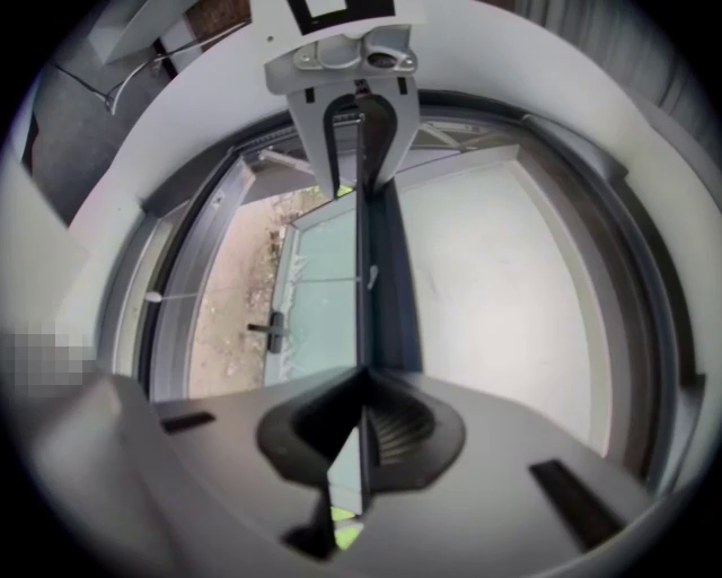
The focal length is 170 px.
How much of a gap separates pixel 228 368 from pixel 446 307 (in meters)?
1.59

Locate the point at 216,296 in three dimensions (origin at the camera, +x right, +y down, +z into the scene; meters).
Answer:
(-1.174, 0.097, 1.091)

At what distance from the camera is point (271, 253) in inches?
66.86

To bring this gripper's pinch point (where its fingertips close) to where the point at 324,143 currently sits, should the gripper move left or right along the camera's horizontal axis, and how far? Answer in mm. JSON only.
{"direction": "left", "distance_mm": 25}

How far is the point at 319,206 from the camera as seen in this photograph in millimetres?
525

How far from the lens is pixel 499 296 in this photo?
0.26 metres

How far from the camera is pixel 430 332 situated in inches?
11.73

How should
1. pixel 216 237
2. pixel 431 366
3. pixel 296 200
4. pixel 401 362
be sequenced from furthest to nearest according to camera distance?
1. pixel 296 200
2. pixel 216 237
3. pixel 431 366
4. pixel 401 362

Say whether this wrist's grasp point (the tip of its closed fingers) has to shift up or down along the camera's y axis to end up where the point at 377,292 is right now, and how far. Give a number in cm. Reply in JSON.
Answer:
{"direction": "up", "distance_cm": 4.6}

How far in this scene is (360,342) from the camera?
0.396ft

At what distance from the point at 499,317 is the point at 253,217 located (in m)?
2.02

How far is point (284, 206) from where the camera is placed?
1992 mm

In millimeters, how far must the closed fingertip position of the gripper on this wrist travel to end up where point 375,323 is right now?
34

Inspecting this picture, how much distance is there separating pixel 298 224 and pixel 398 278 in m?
0.56

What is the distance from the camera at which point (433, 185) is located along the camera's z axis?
0.41 metres

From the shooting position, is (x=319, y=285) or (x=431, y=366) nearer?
(x=431, y=366)

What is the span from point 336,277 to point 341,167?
0.32 meters

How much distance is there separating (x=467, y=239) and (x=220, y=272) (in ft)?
5.33

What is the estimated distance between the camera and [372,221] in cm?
15.6

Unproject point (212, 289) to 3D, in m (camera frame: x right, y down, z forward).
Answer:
(-1.193, 0.043, 1.074)

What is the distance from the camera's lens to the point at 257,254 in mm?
1530

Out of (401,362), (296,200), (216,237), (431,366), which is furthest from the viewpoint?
(296,200)

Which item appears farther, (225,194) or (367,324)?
(225,194)

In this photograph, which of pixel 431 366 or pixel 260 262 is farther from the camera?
pixel 260 262

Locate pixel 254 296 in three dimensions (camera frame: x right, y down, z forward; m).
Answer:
(-1.037, 0.115, 1.435)

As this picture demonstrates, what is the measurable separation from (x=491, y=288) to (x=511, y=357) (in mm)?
127

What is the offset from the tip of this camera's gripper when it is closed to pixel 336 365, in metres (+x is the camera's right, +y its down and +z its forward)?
(-0.056, 0.129, 0.251)
